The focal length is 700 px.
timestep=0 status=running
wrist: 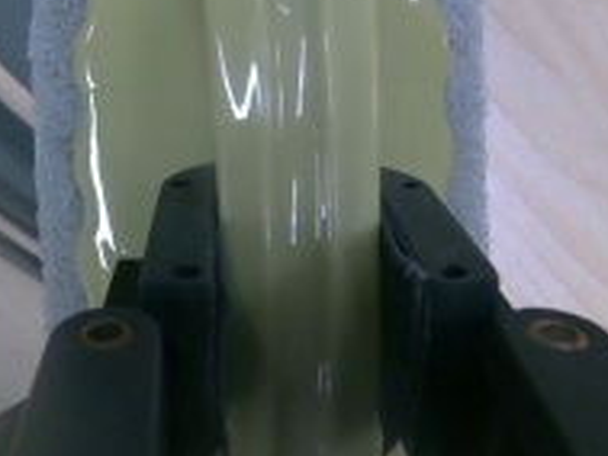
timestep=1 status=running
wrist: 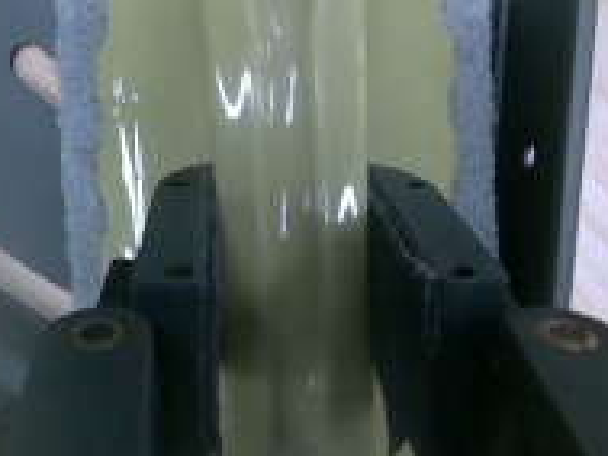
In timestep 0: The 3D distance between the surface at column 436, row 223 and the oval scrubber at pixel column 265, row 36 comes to 3 centimeters.
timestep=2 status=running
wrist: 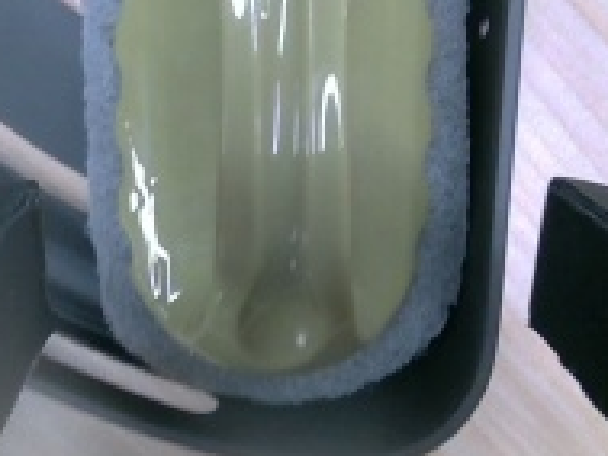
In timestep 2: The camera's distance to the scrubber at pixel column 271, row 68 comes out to 12 centimeters.
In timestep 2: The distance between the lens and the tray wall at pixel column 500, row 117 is 13 centimeters.
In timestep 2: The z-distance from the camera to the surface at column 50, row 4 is 16 centimeters.
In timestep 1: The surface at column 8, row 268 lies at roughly 15 centimeters from the camera.
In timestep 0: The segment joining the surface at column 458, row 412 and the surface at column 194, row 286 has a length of 3 centimeters.
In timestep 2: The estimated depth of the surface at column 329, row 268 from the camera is 13 centimeters.
